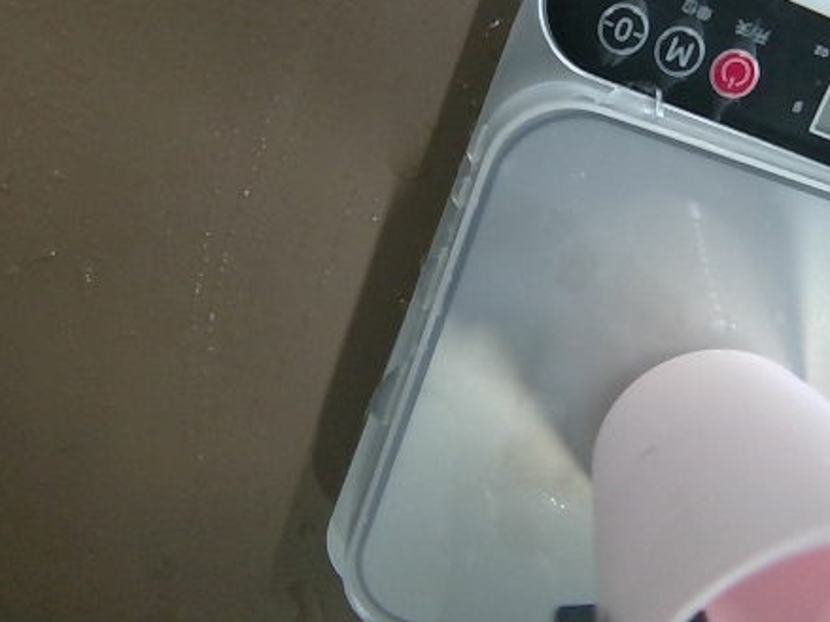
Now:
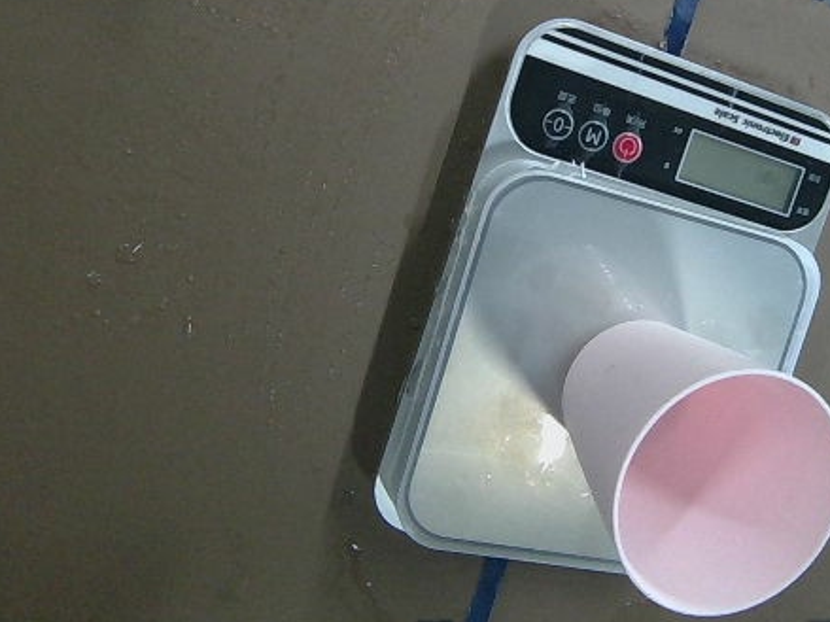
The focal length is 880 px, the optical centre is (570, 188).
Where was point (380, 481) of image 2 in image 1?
[334, 530]
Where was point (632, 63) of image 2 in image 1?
out of view
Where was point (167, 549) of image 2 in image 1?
[67, 568]
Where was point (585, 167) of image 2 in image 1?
[662, 100]
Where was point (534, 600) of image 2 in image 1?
out of view
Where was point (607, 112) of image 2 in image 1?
[706, 14]
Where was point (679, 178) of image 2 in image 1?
[817, 129]
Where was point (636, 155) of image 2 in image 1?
[748, 88]
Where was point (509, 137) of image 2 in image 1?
[541, 44]
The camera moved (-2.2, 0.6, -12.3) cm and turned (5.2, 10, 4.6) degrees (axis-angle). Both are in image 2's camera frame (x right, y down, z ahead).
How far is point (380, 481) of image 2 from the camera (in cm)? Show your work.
In image 1: (334, 530)
Lens distortion: small
With the camera's turn undone = (334, 530) rotated by (-5.2, -10, -4.6) degrees = (180, 678)
Parallax in x = 180 - 380 = -200 px
Pixels from centre = 180 - 570 = -390 px
Depth = (focal length * move right - pixels from centre * move ahead) / parallax = (880 * (-2.2) - (-390) * (-12.3)) / (-200) = (-1936 - 4797) / (-200) = -6733 / (-200) = 33.7 cm
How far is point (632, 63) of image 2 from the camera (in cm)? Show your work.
In image 1: out of view, so can't triangulate
Depth by eye ≈ 33.6 cm
